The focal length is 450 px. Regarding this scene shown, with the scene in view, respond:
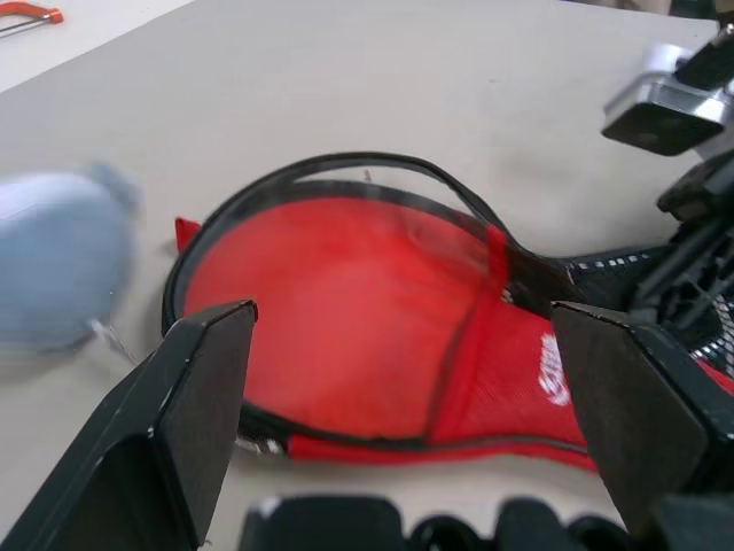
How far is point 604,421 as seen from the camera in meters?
0.081

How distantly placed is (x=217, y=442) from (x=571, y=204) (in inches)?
9.84

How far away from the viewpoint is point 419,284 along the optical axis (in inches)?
8.64

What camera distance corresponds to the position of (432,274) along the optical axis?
0.223 meters

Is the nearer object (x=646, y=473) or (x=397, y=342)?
(x=646, y=473)

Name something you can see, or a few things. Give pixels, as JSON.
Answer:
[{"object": "table tennis paddle", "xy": [344, 299]}]

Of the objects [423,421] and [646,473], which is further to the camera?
[423,421]

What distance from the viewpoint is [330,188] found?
0.819ft

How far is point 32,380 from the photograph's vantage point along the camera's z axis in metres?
0.176

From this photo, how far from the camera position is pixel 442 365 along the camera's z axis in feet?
0.616

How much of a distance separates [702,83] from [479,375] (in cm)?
14.5

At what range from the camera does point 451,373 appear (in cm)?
18.4

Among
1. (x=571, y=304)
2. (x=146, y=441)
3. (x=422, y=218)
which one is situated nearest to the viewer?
(x=146, y=441)

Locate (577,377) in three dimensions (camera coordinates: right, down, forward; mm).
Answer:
(43, 21, 92)

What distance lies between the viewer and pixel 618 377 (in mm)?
77

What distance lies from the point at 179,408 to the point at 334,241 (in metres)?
0.174

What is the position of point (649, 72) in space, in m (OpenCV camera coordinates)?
(0.114, -0.084, 0.182)
